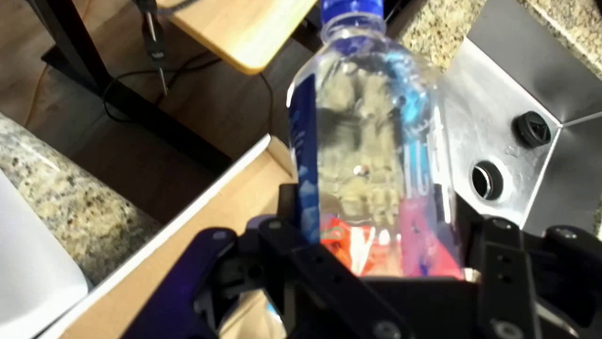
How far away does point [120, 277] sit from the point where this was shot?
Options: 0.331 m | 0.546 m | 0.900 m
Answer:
0.331 m
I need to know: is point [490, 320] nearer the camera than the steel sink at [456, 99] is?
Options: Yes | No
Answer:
Yes
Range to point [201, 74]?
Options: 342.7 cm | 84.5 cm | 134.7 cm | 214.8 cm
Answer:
134.7 cm
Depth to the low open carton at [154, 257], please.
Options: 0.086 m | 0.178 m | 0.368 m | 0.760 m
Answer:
0.368 m
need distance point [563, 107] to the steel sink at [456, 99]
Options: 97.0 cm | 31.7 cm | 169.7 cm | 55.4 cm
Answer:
31.7 cm
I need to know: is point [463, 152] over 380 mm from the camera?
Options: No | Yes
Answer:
Yes
